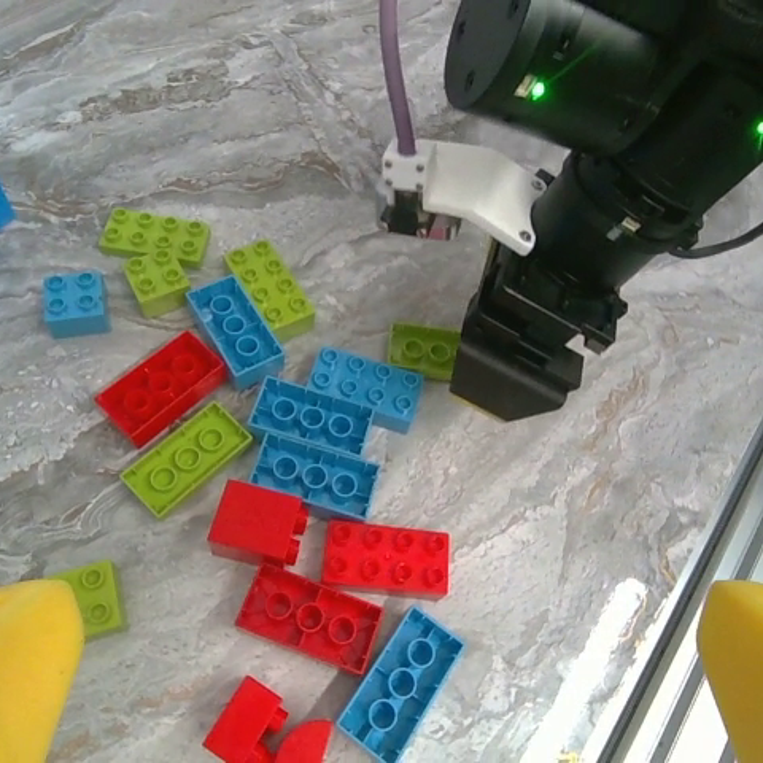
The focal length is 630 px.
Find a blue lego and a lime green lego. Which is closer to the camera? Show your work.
Blue lego: pixel (398, 690), depth ≈ 28.6 cm
Lime green lego: pixel (210, 437), depth ≈ 34.2 cm
Comparison: 28.6 < 34.2
Closer: blue lego
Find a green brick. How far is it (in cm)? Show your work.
Pixel: (94, 584)
Endpoints: (82, 568), (101, 635)
Span in the image = √((101 − 82)² + (635 − 568)²) = 70 px
True span ≈ 3.2 cm
Depth = focal length × true span ÷ span in the image = 630 × 3.2 ÷ 70 = 28.8 cm
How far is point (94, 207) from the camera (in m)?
0.414
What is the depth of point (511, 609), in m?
0.330
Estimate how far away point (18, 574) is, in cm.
30.2
